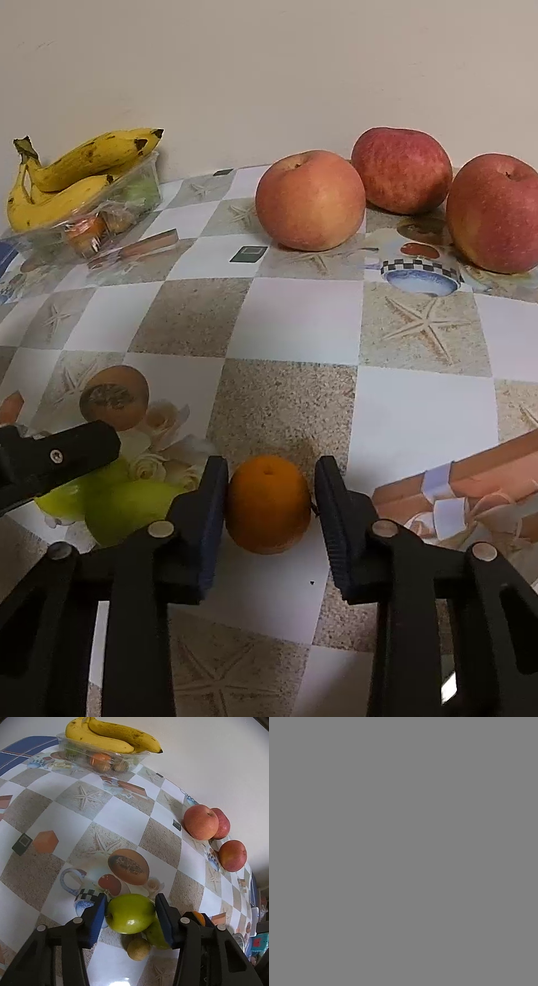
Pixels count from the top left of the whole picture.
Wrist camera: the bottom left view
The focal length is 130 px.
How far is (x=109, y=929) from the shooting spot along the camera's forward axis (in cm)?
11.3

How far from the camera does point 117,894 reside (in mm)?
132

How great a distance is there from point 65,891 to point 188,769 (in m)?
0.364

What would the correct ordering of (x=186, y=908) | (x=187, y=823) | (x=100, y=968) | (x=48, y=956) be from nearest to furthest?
(x=48, y=956) < (x=100, y=968) < (x=186, y=908) < (x=187, y=823)

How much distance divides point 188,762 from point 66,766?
28.1cm

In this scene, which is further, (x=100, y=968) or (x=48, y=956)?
(x=100, y=968)

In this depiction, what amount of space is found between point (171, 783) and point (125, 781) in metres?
0.147

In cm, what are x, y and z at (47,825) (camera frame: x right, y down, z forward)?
(-10.5, -3.4, 12.5)

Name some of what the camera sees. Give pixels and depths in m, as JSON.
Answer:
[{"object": "green apple", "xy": [130, 913], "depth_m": 0.096}]

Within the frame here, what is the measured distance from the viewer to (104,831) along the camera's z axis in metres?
0.154

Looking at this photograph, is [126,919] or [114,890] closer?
[126,919]

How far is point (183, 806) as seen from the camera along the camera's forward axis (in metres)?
0.276

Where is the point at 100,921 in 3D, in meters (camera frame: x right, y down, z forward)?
(-0.026, 0.054, 0.086)

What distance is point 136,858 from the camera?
0.158 meters

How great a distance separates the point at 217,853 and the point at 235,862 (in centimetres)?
5.4

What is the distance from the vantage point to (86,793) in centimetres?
16.7

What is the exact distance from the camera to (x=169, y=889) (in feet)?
0.529

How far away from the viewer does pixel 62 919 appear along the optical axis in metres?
0.097
